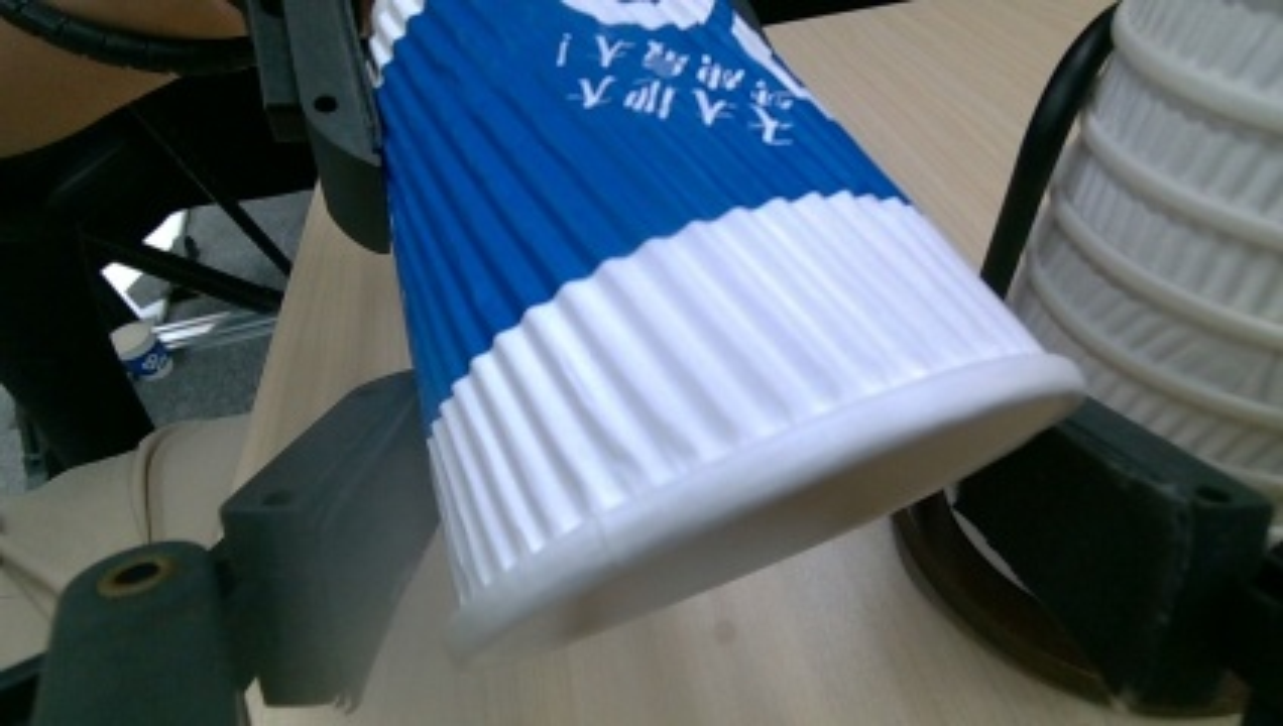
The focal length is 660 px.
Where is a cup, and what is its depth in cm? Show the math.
Location: (140, 349)
Edge pixels: (124, 327), (158, 377)
Size in pixels = sqrt((158 - 124)**2 + (377 - 327)**2) = 60 px
Physical size ~ 11.1 cm
Distance from the camera = focal length * physical size / size in pixels = 660 * 11.1 / 60 = 122.1 cm
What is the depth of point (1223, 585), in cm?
6.0
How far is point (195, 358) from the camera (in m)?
1.246
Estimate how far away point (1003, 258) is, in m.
0.133
